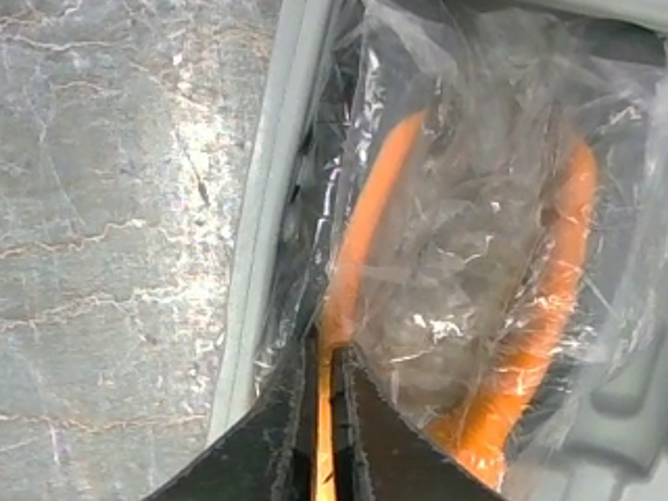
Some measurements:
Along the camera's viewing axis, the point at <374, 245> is 14.3 centimeters out.
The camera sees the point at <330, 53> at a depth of 13.7 centimeters.
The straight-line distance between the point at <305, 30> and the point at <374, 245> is 3.8 centimeters.
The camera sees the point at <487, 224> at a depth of 14.0 centimeters.
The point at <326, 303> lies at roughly 14.7 centimeters from the camera.
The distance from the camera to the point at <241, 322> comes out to 15.4 centimeters.
